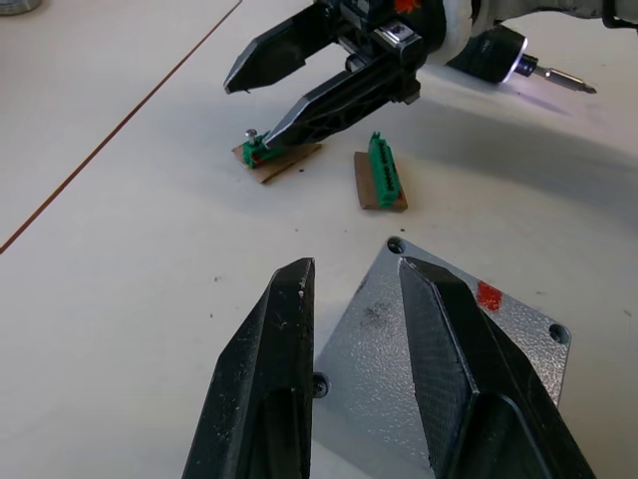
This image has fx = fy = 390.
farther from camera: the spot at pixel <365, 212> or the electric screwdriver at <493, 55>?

electric screwdriver at <493, 55>

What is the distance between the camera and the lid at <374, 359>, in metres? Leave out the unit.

0.128

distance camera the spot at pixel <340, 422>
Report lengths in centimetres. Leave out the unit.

11.6

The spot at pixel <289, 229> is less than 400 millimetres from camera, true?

Yes.

